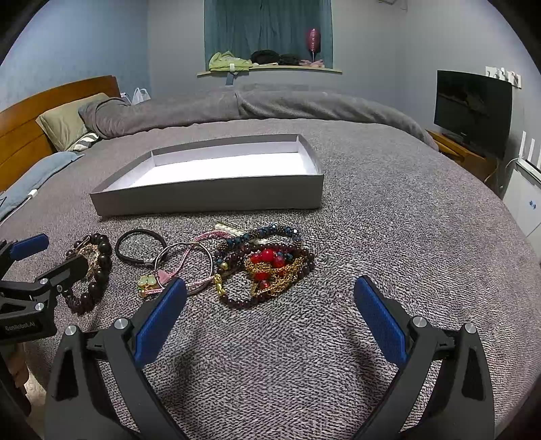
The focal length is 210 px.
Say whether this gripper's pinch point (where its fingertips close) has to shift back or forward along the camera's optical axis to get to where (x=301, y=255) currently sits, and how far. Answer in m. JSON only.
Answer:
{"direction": "forward", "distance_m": 0.030}

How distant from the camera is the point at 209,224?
0.194 meters

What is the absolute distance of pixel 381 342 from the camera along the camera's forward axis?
0.071 m

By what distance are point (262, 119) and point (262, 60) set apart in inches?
71.69

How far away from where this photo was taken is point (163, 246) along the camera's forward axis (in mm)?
167

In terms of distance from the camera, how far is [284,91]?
2.409 feet

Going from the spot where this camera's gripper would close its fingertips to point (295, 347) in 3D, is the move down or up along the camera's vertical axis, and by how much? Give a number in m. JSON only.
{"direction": "down", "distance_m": 0.043}

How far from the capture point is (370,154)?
357 millimetres

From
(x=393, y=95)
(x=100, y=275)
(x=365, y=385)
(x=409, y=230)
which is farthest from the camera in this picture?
(x=393, y=95)

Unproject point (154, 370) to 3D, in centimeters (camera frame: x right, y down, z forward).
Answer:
(-7.5, 9.8, 9.5)

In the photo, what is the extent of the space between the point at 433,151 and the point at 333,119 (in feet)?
1.291

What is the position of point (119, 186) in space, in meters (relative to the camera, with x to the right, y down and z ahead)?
(-0.236, -0.056, 0.266)

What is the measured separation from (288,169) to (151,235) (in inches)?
8.09

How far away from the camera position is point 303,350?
112 millimetres

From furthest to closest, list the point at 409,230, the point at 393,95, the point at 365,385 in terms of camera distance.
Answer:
1. the point at 393,95
2. the point at 409,230
3. the point at 365,385

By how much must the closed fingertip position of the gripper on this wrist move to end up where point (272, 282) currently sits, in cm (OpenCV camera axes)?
(0.2, 0.8, 1.9)

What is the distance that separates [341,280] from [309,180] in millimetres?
95

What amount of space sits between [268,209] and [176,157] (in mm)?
258

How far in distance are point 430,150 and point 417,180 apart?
343 mm

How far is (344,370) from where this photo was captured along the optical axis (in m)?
0.099

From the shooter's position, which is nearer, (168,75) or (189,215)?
(189,215)

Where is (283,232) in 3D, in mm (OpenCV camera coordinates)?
(13, 9, 182)

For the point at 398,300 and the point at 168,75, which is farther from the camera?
the point at 168,75

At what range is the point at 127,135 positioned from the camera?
0.841m

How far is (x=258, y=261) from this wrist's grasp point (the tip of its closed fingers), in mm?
25

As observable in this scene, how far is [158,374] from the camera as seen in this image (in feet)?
0.307

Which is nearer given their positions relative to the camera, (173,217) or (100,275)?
(100,275)
